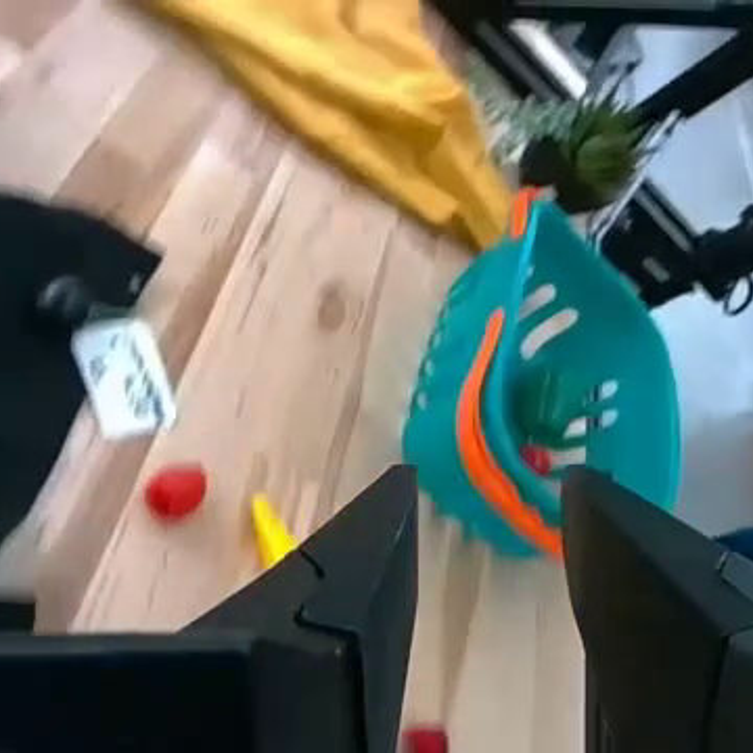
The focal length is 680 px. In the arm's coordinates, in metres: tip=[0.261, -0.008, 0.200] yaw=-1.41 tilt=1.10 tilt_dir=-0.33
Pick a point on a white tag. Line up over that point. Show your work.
White tag: at (116, 354)
Going straight down, the gripper lands at: (64, 668)
Error right in the image ≈ -0.015 m, ignoring height (the point only appears right of the landing spot because of the viewpoint)
Error up in the image ≈ 0.129 m
Image right, in the arm's axes = (cos(yaw), sin(yaw)) = (cos(-1.41), sin(-1.41)) = (0.160, -0.987)
Image up, in the arm's axes = (-sin(yaw), cos(yaw)) = (0.987, 0.160)
Move = error right · image right + error up · image up = -0.015 · (0.160, -0.987) + 0.129 · (0.987, 0.160) = (0.125, 0.035) m
New position = tip + move = (0.261, -0.008) + (0.125, 0.035) = (0.386, 0.027) m
Distance to move = √(0.125² + 0.035²) = 0.130 m
Lined up before moving (within 0.02 m)? 0.130 ≥ 0.02, so no
